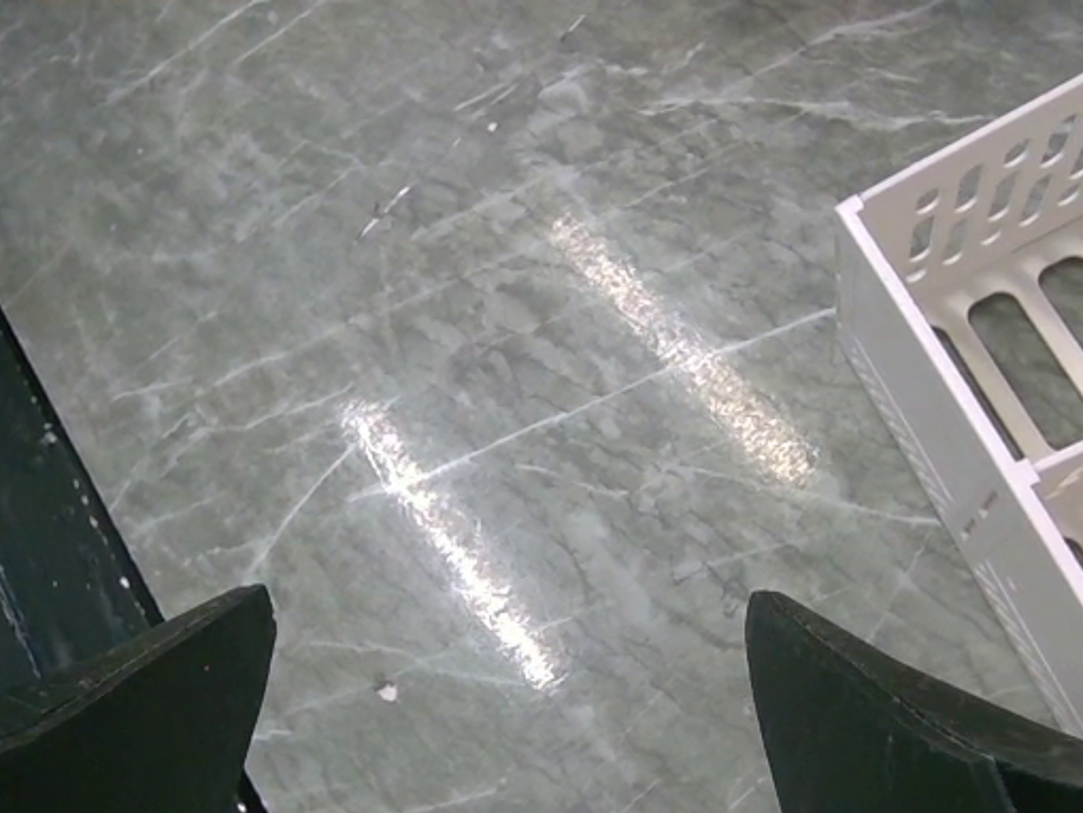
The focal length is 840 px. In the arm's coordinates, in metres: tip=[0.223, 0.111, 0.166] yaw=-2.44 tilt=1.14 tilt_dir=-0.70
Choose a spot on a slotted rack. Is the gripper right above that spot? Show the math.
Slotted rack: at (1039, 190)
Where the gripper would land: (678, 658)
Error right in the image ≈ 0.121 m
Error up in the image ≈ 0.134 m
Image right, in the arm's axes = (cos(yaw), sin(yaw)) = (cos(-2.44), sin(-2.44)) = (-0.764, -0.645)
Image up, in the arm's axes = (-sin(yaw), cos(yaw)) = (0.645, -0.764)
Move = error right * image right + error up * image up = 0.121 * (-0.764, -0.645) + 0.134 * (0.645, -0.764) = (-0.006, -0.180) m
New position = tip + move = (0.223, 0.111) + (-0.006, -0.180) = (0.217, -0.069) m
Length of the move = sqrt((-0.006)^2 + (-0.180)^2) = 0.180 m
Lined up (within 0.02 m)? 0.180 >= 0.02, so no
